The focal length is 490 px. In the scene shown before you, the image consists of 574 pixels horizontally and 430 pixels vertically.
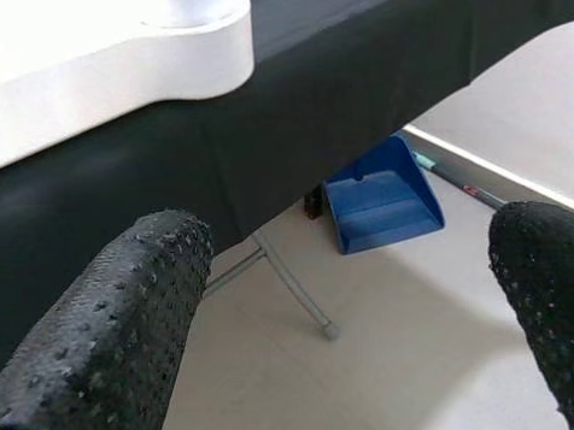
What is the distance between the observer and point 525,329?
0.088 metres

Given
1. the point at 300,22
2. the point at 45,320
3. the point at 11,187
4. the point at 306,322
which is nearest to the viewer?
the point at 45,320

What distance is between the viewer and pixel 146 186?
0.258 metres

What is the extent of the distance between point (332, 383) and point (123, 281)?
88.1 cm

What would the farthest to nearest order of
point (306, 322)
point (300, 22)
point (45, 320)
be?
point (306, 322), point (300, 22), point (45, 320)

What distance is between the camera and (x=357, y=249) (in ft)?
3.587

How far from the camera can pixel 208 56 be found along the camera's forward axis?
0.252m

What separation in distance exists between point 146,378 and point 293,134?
24.8 cm

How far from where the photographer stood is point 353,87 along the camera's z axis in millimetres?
325

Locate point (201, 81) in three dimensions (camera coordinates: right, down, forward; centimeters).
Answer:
(-4.5, -7.0, 25.6)

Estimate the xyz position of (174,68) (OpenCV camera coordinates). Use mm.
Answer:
(-58, -75, 250)

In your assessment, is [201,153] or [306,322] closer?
[201,153]

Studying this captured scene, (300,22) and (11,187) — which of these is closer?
(11,187)

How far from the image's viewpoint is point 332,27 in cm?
30.0

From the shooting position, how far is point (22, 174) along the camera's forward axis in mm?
227

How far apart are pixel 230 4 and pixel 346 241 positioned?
34.58 inches

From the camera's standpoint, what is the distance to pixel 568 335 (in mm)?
74

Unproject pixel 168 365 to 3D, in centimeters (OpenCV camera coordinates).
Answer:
(-1.8, 2.3, 7.9)

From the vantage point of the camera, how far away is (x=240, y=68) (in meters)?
0.266

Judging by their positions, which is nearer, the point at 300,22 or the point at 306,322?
the point at 300,22

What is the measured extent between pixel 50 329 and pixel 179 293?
0.91 inches

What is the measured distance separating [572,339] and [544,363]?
0.010 metres
